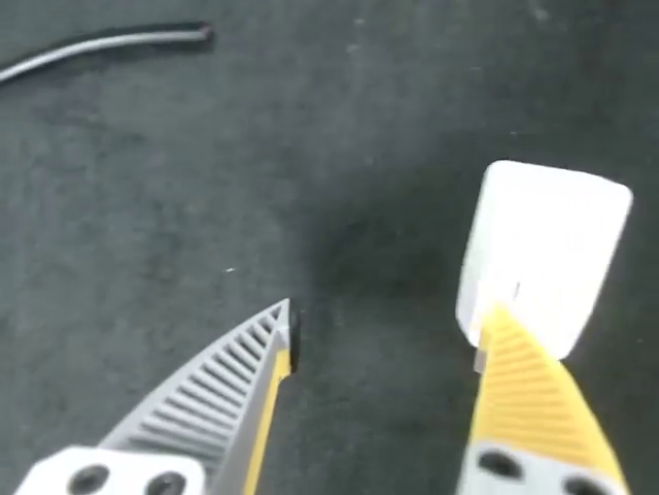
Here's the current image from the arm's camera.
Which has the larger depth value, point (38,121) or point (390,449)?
point (390,449)

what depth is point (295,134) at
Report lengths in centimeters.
approximately 12.4cm

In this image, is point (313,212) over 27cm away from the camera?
no

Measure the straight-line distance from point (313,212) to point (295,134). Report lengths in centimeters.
approximately 2.2cm

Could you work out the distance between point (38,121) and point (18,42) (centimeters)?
approximately 1.9cm

